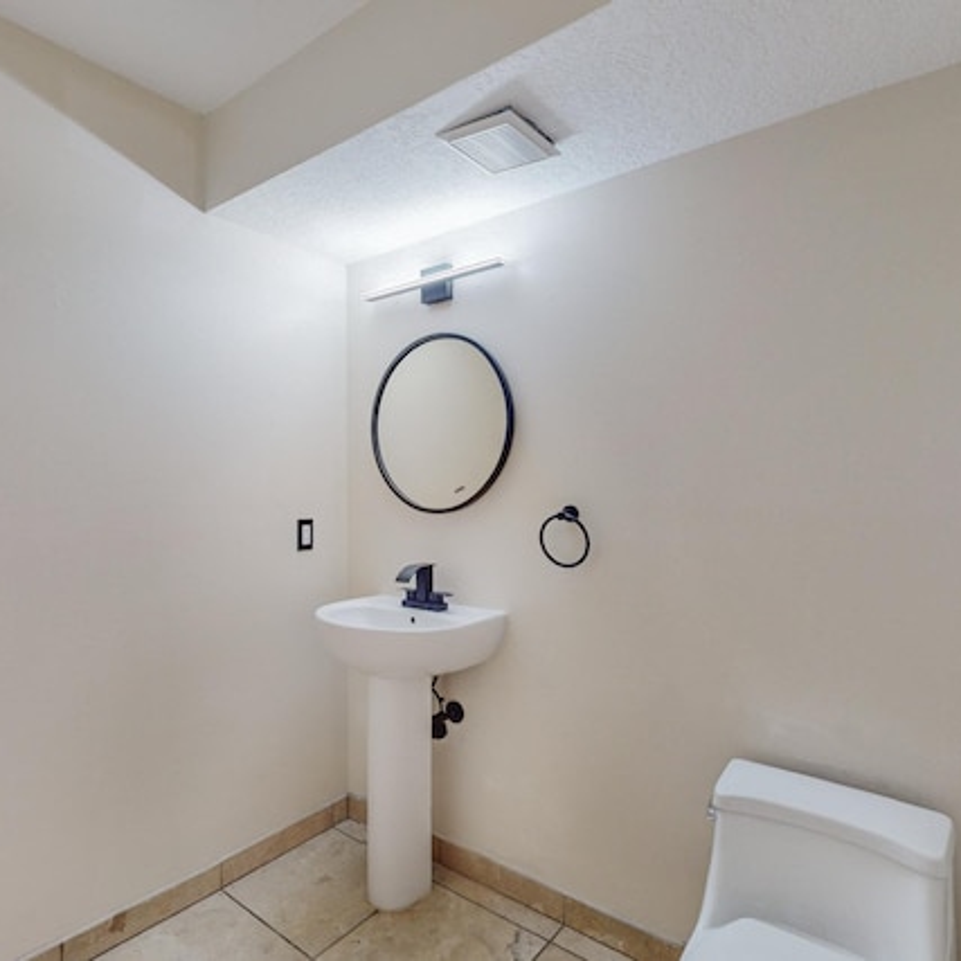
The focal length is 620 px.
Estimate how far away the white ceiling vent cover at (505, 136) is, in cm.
159.0
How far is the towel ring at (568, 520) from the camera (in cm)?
185.0
